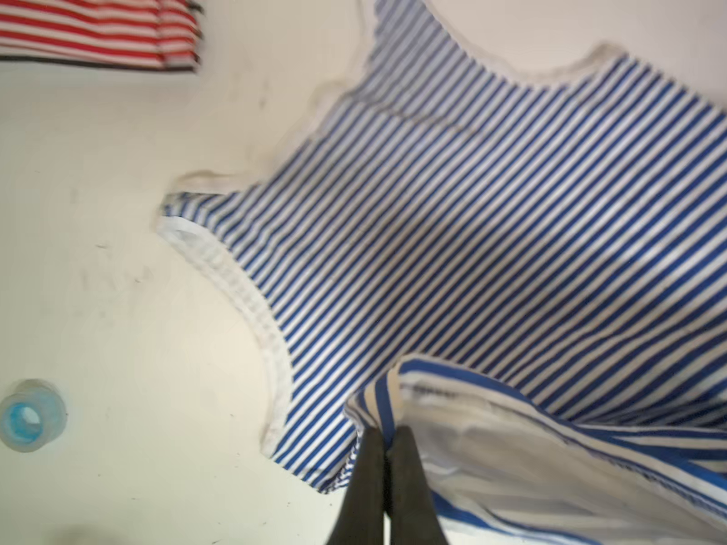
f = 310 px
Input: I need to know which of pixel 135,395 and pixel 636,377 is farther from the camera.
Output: pixel 135,395
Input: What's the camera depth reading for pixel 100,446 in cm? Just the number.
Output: 30.5
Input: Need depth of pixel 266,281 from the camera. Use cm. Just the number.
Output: 27.3
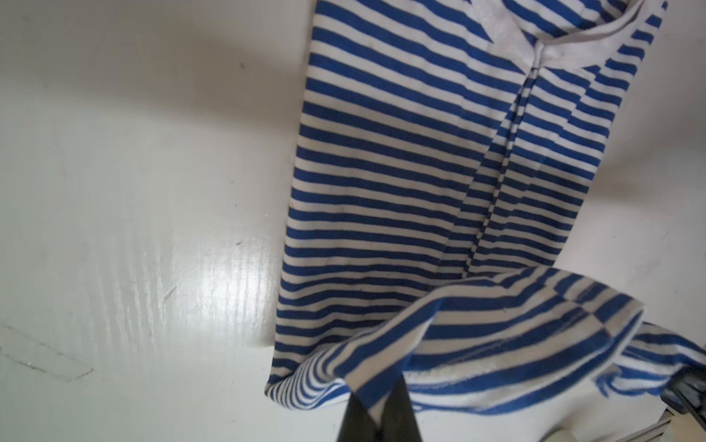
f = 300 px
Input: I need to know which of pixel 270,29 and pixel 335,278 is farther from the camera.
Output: pixel 335,278
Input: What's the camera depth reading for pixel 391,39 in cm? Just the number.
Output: 13.8
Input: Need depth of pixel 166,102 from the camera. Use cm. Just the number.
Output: 12.7
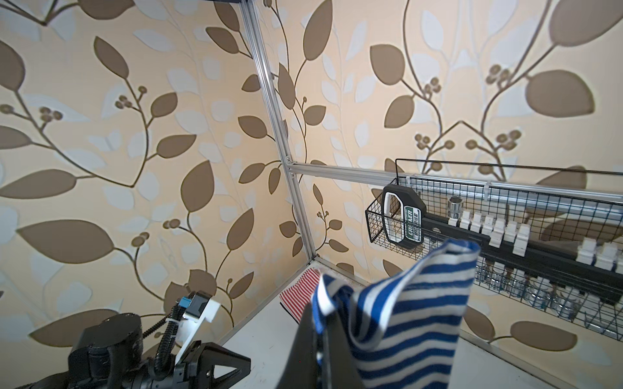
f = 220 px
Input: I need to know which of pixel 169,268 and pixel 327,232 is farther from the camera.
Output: pixel 327,232
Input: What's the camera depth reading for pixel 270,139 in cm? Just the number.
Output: 84.8
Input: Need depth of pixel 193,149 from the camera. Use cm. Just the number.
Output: 66.6
